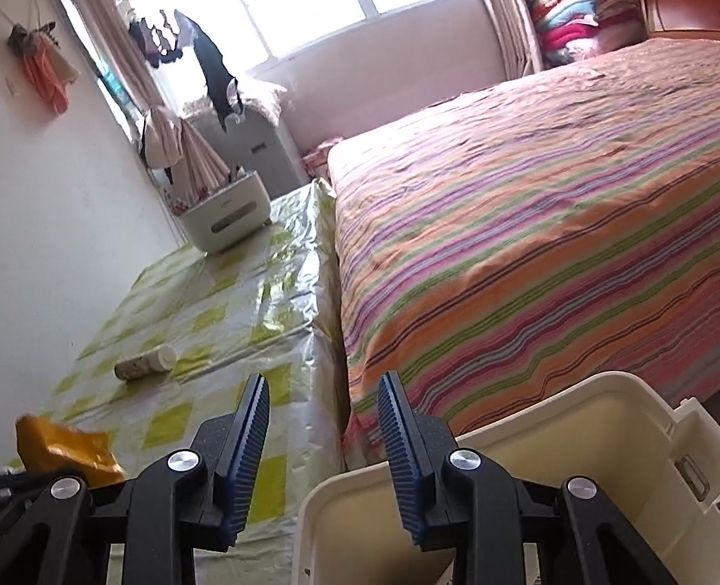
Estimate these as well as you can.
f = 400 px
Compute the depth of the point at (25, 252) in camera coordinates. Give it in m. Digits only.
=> 0.77
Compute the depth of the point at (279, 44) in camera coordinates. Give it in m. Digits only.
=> 2.28
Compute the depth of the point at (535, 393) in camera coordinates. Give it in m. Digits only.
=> 0.35
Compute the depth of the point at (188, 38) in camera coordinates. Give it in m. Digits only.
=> 1.56
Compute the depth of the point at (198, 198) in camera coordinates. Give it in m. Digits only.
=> 1.83
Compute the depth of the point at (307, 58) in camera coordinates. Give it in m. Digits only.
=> 2.33
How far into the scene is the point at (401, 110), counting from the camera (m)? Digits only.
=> 2.56
